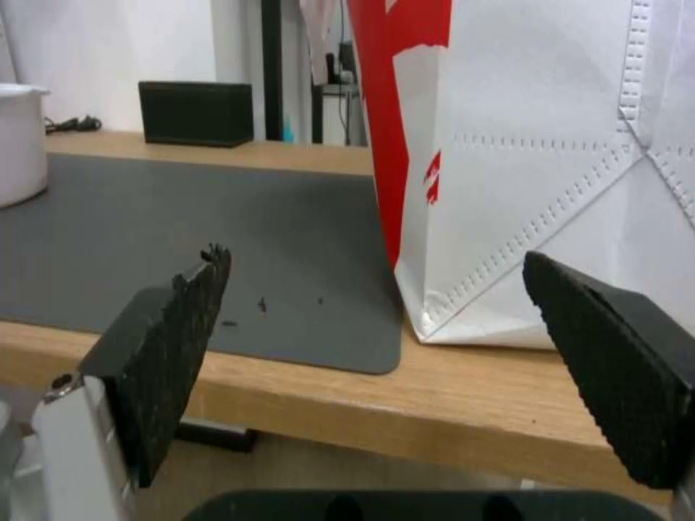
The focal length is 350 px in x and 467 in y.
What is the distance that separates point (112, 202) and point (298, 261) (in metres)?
0.325

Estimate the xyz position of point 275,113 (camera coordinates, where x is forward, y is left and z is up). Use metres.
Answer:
(1.049, 0.210, 0.327)

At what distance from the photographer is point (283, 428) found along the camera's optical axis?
248 millimetres

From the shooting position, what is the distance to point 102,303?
12.55 inches

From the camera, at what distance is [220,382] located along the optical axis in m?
0.249

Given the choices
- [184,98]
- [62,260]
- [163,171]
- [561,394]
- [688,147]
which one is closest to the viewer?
[688,147]

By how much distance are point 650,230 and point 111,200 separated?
2.033 ft

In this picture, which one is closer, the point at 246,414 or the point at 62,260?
the point at 246,414

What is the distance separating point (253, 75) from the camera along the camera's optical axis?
1056 mm

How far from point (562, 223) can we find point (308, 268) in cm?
23.5

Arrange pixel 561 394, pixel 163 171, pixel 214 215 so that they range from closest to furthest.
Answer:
pixel 561 394, pixel 214 215, pixel 163 171

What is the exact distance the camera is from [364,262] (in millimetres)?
392

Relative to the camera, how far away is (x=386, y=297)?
33.8 cm

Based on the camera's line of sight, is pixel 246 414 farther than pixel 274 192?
No

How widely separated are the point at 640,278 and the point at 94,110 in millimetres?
1134

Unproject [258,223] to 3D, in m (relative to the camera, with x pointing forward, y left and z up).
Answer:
(0.464, 0.116, 0.035)

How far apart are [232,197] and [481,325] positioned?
1.359 feet

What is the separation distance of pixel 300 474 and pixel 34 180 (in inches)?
35.00

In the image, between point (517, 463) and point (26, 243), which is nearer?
point (517, 463)

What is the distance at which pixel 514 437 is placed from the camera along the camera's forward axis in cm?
22.8

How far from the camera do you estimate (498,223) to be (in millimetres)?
228

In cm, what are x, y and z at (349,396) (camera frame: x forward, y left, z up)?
(24.3, -0.3, -7.1)

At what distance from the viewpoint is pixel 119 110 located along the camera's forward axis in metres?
0.902
